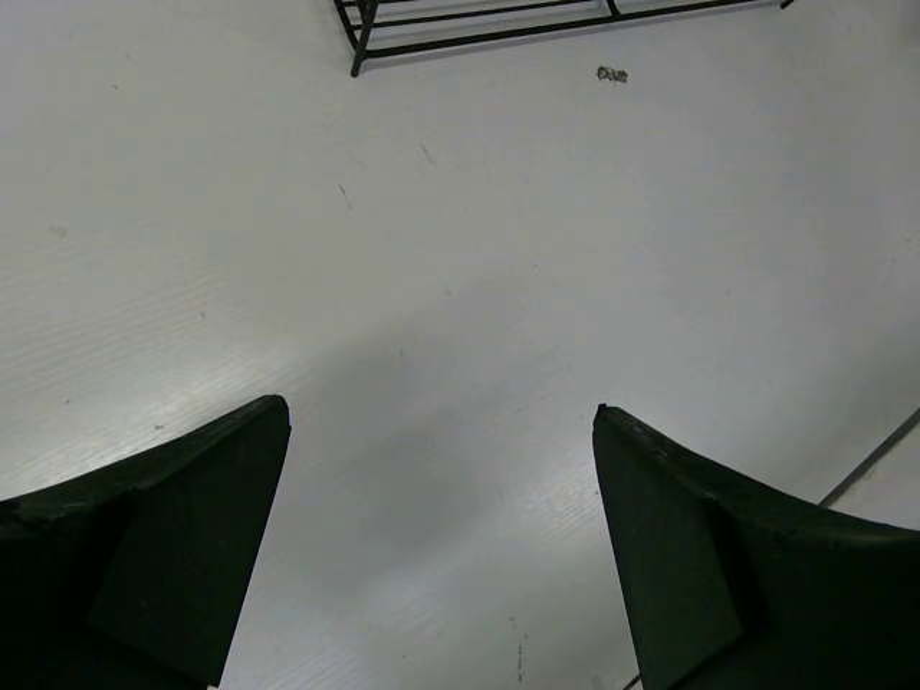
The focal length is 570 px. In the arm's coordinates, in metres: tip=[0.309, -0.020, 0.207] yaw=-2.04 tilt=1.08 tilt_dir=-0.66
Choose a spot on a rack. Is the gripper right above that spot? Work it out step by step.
Rack: pixel (417, 25)
Going straight down, the gripper lands at: (339, 429)
Error right in the picture ~ 0.040 m
Error up in the picture ~ 0.271 m
Picture right, in the arm's axes = (cos(yaw), sin(yaw)) = (cos(-2.04), sin(-2.04)) = (-0.452, -0.892)
Picture up, in the arm's axes = (-sin(yaw), cos(yaw)) = (0.892, -0.452)
Move = error right * picture right + error up * picture up = 0.040 * (-0.452, -0.892) + 0.271 * (0.892, -0.452) = (0.224, -0.158) m
Goal = tip + move = (0.309, -0.020) + (0.224, -0.158) = (0.533, -0.178) m
Length of the move = sqrt(0.224**2 + (-0.158)**2) = 0.274 m
Lined up (within 0.02 m)? 0.274 >= 0.02, so no
